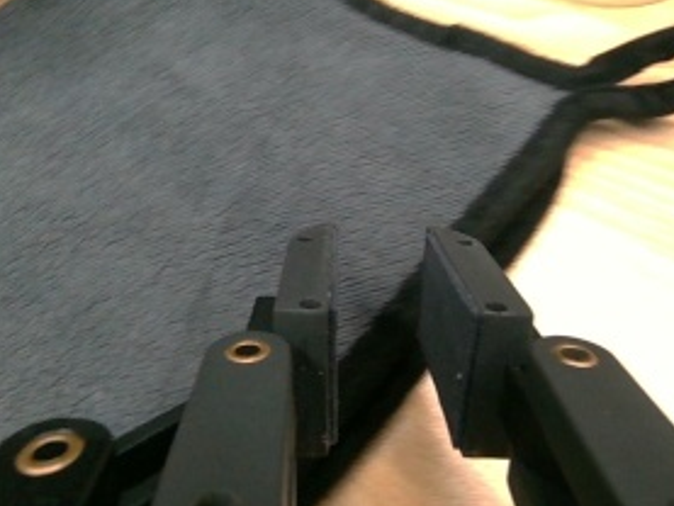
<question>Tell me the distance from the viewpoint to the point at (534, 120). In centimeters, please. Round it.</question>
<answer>14 cm.</answer>
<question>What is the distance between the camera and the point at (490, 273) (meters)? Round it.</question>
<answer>0.08 m.</answer>
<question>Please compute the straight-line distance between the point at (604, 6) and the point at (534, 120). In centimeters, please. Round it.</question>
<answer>9 cm.</answer>
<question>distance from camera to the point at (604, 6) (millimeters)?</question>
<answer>191 mm.</answer>
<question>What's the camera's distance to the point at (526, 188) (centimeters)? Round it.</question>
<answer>13 cm.</answer>
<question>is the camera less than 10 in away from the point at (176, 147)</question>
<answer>Yes.</answer>
